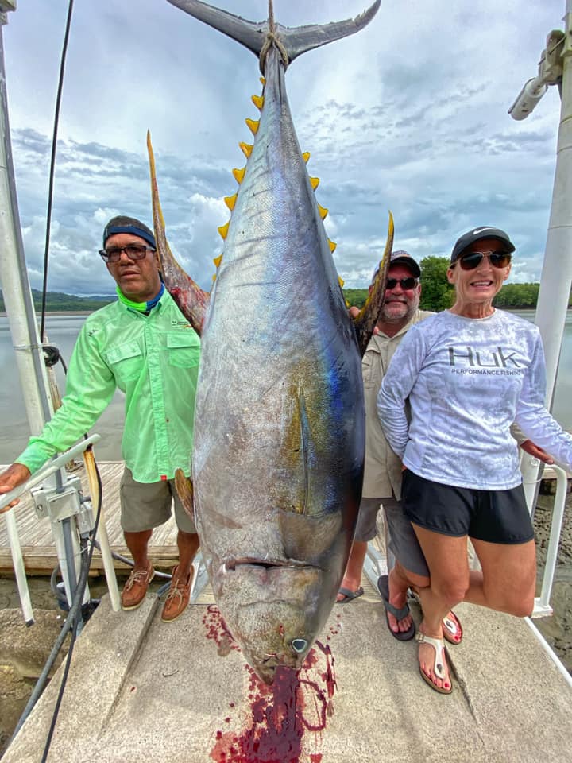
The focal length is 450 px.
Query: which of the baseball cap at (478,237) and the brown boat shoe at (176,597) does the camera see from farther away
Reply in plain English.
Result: The more distant is the brown boat shoe.
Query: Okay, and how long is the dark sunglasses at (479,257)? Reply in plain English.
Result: I make the dark sunglasses at (479,257) about 0.16 m.
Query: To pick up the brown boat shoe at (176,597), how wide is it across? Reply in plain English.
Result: I'd estimate 0.09 m.
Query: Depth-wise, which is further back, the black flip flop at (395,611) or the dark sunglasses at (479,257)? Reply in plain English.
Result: Looks like the black flip flop.
